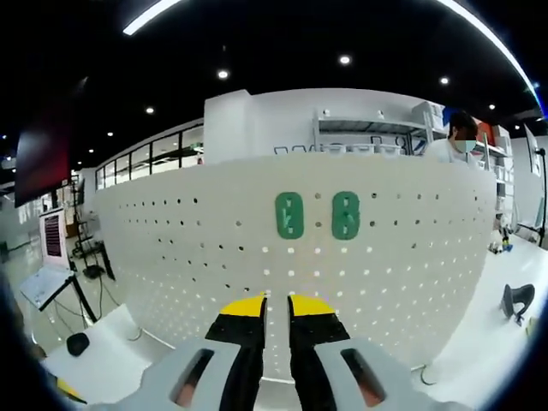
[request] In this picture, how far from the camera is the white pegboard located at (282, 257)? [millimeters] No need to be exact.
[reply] Somewhere near 176 millimetres.
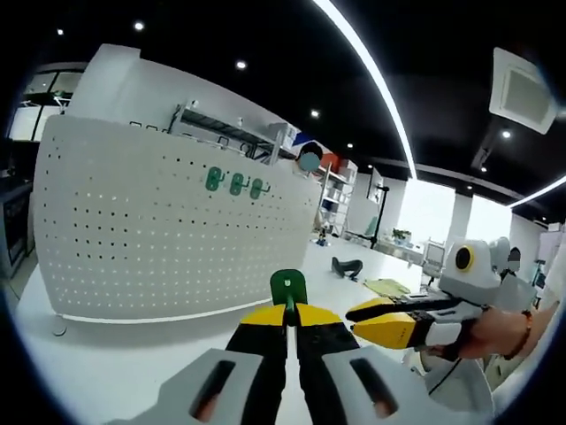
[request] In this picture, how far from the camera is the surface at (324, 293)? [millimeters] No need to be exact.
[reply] Somewhere near 662 millimetres.
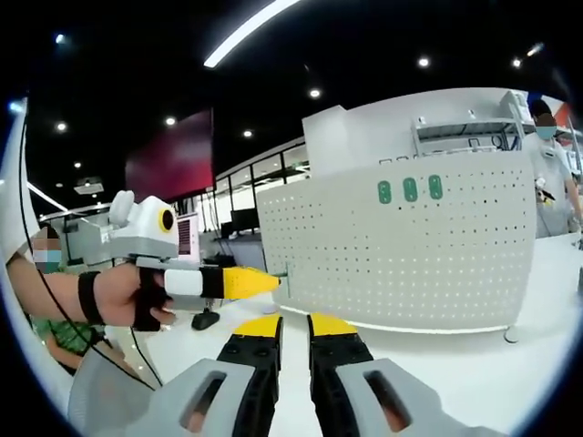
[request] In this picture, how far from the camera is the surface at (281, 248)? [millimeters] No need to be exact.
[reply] Somewhere near 540 millimetres.
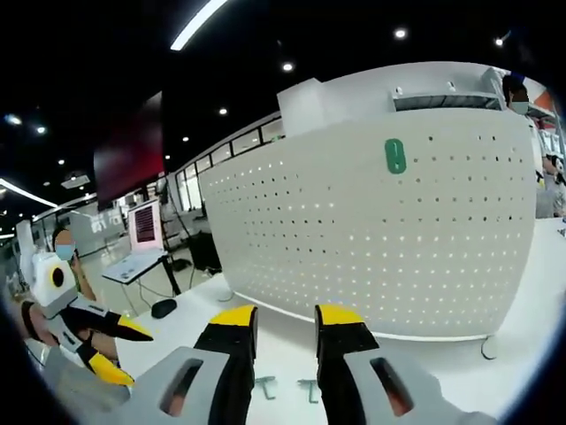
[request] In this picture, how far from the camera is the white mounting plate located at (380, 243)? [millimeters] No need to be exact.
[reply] Somewhere near 243 millimetres.
